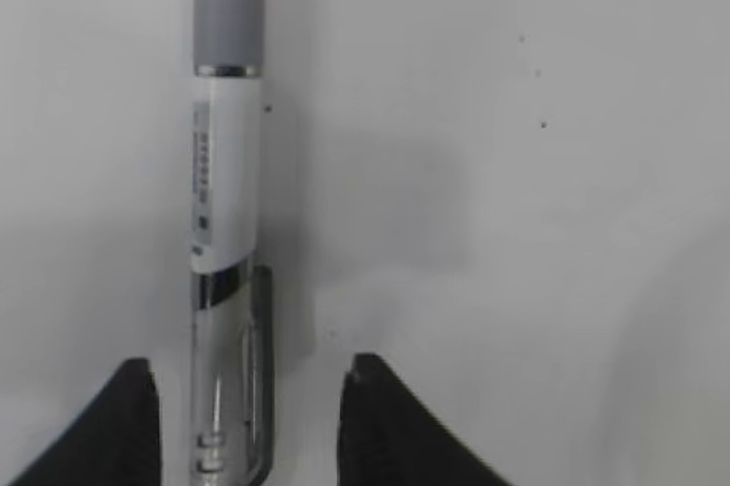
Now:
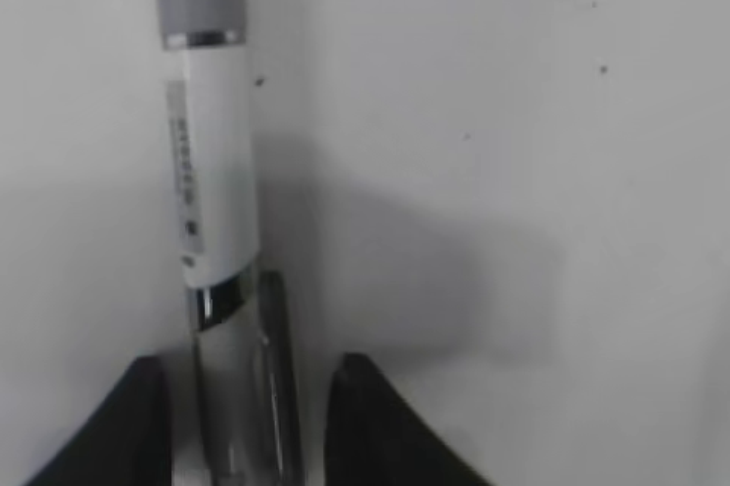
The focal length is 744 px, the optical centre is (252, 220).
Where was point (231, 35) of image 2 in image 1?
[250, 70]
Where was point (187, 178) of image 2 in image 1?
[203, 181]
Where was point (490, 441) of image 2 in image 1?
hidden
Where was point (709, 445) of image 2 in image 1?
[612, 446]
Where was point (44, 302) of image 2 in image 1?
[68, 277]
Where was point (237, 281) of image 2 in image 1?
[236, 270]
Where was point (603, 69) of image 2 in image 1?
[543, 125]
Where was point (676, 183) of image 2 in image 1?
[596, 223]
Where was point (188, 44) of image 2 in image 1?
[215, 74]
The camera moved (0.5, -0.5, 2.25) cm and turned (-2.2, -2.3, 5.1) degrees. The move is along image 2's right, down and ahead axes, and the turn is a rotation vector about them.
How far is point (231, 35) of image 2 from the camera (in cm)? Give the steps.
In image 1: (250, 70)
Lens distortion: small
With the camera's turn undone = (250, 70) rotated by (2.2, 2.3, -5.1) degrees = (265, 39)
Parallax in x = 265 - 231 = 34 px
Pixels from centre = 265 - 252 = 13 px
Depth = (focal length · move right - pixels from centre · move ahead) / parallax = (744 · 0.5 - 13 · 2.25) / 34 = (372 - 29.25) / 34 = 342.75 / 34 = 10.1 cm
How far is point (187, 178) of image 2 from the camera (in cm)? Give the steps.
In image 1: (203, 181)
Lens distortion: small
With the camera's turn undone = (203, 181) rotated by (2.2, 2.3, -5.1) degrees = (228, 156)
Parallax in x = 228 - 187 = 41 px
Pixels from centre = 228 - 252 = -24 px
Depth = (focal length · move right - pixels from centre · move ahead) / parallax = (744 · 0.5 - (-24) · 2.25) / 41 = (372 - (-54)) / 41 = 426 / 41 = 10.4 cm
